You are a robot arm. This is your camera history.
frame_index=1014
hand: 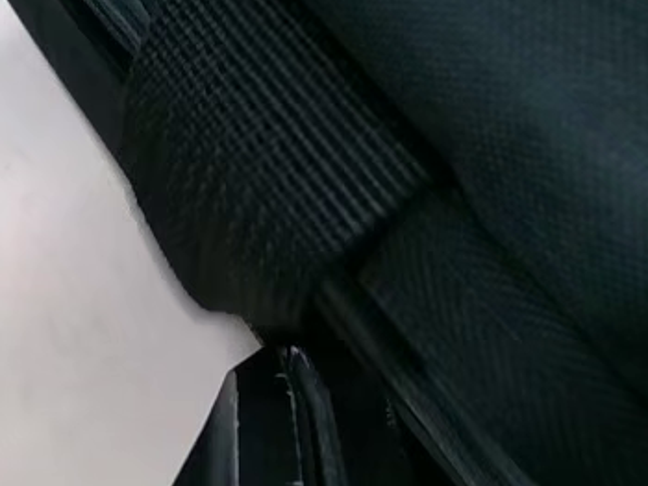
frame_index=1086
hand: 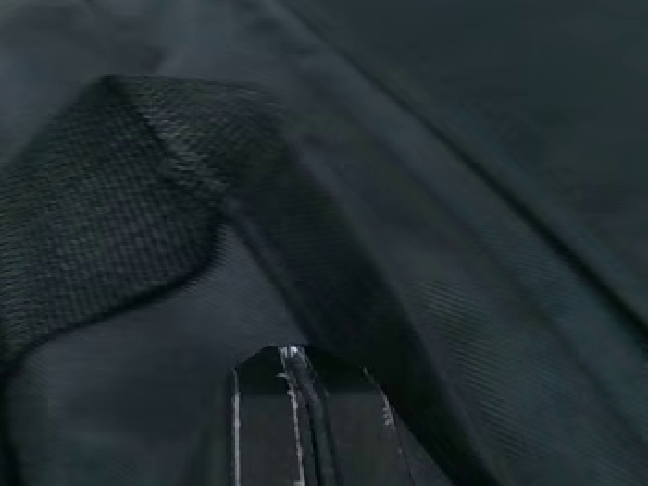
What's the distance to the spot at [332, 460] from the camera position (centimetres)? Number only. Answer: 6.8
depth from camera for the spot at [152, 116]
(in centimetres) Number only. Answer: 12.6
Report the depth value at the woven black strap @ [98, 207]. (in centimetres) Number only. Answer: 11.9
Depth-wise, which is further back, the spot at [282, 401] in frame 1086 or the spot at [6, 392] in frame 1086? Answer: spot at [6, 392] in frame 1086
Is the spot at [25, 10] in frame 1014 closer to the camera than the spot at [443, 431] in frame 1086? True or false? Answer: False.
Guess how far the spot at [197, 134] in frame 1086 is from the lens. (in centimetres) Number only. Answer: 12.6
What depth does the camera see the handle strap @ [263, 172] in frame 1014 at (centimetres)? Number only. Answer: 7.5
